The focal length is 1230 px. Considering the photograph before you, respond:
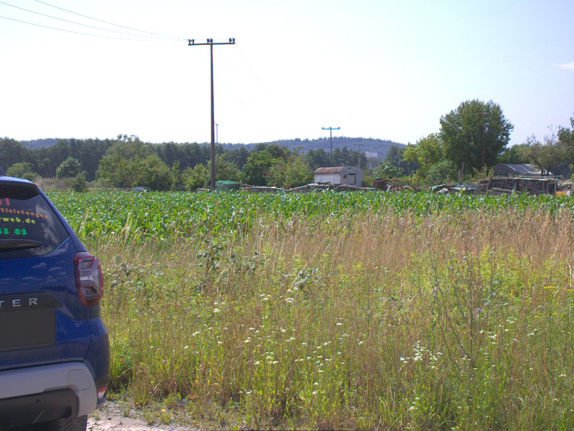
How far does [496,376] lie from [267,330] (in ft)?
6.69

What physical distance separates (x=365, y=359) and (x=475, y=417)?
3.01 feet

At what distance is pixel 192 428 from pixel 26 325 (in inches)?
94.8

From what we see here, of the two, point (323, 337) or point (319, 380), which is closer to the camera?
point (319, 380)

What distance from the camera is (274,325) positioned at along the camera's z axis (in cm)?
870

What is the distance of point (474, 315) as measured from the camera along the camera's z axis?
9.15m

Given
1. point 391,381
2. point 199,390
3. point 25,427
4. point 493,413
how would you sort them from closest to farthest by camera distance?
point 25,427, point 493,413, point 391,381, point 199,390

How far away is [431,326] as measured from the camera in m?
7.92

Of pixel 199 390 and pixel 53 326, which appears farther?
pixel 199 390

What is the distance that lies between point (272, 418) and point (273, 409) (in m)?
0.06

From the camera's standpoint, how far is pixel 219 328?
30.8 feet

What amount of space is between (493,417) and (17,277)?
2.87 meters

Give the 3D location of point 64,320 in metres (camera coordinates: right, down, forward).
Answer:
(-1.06, 0.50, 5.83)

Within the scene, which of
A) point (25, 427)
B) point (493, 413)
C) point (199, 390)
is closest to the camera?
point (25, 427)

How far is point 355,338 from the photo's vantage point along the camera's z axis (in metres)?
7.97

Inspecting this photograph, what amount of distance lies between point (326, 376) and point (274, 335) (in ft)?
3.72

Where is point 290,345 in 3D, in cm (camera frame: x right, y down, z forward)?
(2, 90, 860)

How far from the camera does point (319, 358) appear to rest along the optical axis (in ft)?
26.7

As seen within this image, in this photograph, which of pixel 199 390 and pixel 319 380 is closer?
pixel 319 380

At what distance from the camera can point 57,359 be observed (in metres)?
5.70

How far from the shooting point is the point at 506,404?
23.3 feet

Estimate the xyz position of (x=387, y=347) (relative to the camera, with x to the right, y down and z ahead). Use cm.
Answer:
(68, 88, 826)

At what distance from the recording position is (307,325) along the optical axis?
906 cm
